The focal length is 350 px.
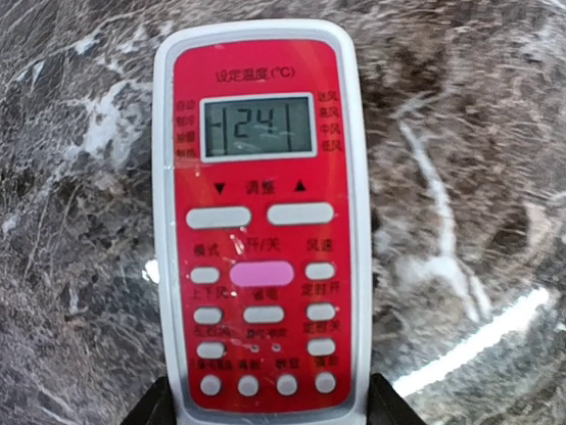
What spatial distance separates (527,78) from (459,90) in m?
0.033

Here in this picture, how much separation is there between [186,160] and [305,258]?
1.40 inches

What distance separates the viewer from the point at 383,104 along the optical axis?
102mm

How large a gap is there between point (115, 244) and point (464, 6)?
5.82 inches

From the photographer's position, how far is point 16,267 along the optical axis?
0.105 meters

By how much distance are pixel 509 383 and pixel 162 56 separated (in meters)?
0.158

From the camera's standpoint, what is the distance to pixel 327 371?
7.9 cm

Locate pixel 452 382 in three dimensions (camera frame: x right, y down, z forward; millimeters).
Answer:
(60, 59, 103)

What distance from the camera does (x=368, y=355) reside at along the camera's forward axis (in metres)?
0.081

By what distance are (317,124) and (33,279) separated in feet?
0.368

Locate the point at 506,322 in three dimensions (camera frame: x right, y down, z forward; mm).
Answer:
(79, 38, 103)

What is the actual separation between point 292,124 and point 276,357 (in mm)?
55

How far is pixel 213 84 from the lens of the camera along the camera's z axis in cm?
7.9

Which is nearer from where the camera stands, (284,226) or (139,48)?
(284,226)

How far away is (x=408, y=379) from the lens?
0.103 metres

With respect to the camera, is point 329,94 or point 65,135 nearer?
point 329,94

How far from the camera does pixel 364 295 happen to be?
0.081 meters

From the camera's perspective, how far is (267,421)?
0.256 feet

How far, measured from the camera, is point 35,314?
0.343 ft

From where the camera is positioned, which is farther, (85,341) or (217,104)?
(85,341)

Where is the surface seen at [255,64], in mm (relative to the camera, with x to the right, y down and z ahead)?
(-6, -36, 79)
